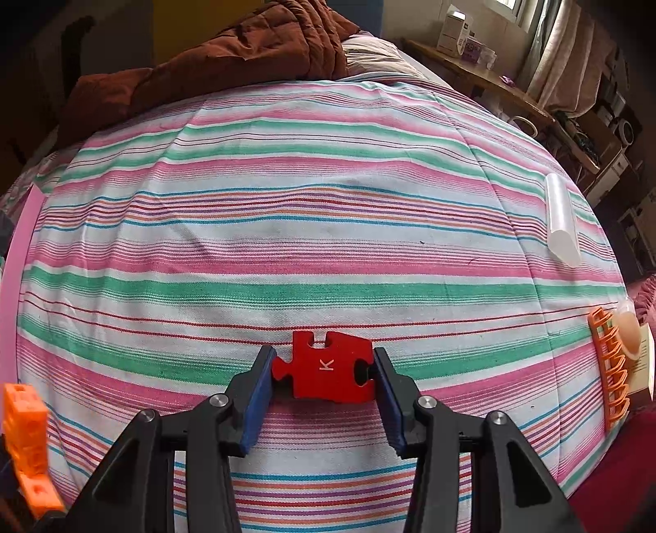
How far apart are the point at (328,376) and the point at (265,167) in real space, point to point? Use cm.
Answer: 16.2 centimeters
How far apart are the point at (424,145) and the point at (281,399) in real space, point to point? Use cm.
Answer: 25.6 centimeters
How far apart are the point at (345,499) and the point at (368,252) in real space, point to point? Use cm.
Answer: 14.2 centimeters
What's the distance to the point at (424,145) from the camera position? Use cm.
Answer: 21.5 centimeters
